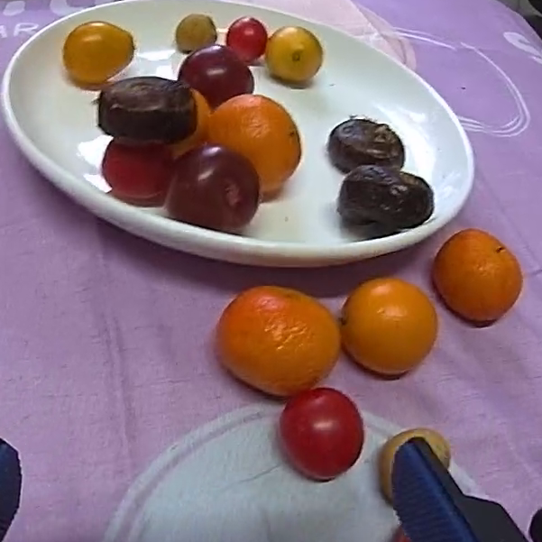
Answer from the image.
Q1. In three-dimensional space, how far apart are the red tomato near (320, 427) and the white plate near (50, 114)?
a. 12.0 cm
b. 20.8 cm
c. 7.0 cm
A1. b.

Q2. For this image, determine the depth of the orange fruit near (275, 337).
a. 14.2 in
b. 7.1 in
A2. b.

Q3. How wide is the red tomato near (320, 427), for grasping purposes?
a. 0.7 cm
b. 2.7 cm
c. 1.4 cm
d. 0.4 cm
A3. b.

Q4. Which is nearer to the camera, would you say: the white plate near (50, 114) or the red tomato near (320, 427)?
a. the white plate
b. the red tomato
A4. b.

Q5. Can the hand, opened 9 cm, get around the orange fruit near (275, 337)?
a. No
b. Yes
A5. b.

